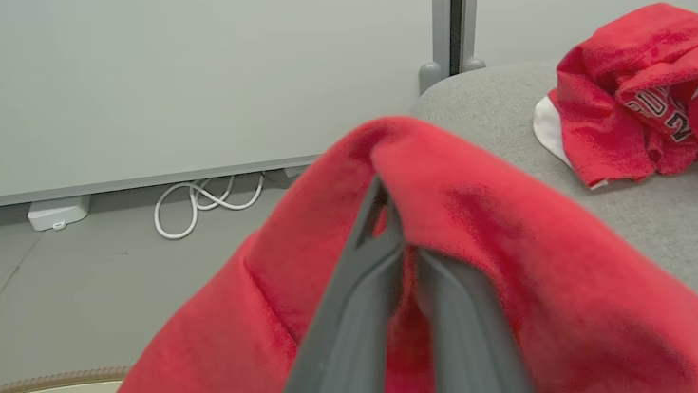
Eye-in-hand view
### Q: distance between the surface at column 160, row 286 and the surface at column 63, row 180? Measure in millimeters. Roughly is fine. Digits only.
285

### Please compute the straight-line distance between the surface at column 658, row 69 and the surface at column 198, row 134. Measure in millimeters. Roughly is fine. Digits only.
734

### The surface at column 63, row 180 — depth? Measure in millimeters. Roughly is fine. Digits only.
881

### How far do you reckon the surface at column 8, row 286 is from the surface at column 304, row 113? Measure in millimeters. Roughly is fine. Digits only.
553

